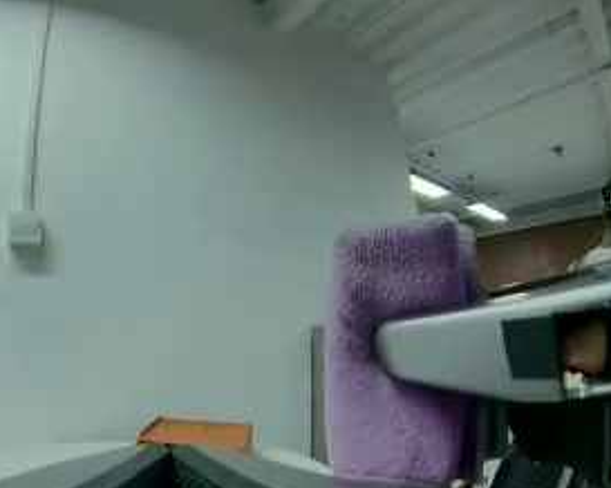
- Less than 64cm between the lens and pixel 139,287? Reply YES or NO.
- NO
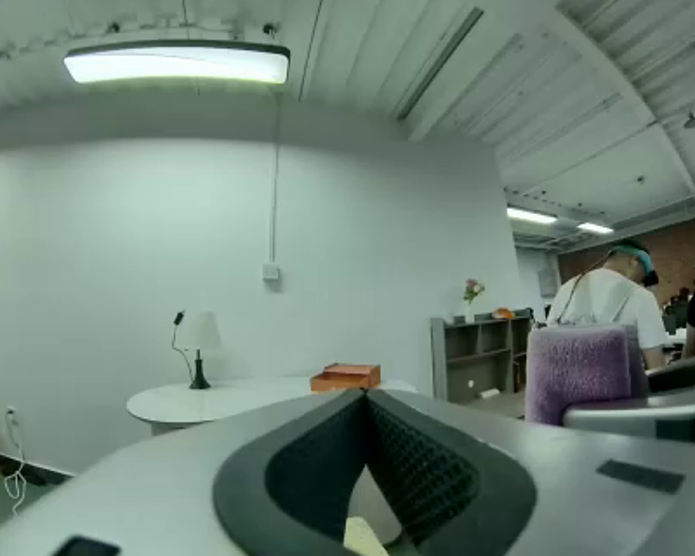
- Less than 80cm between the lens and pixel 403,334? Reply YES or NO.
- NO
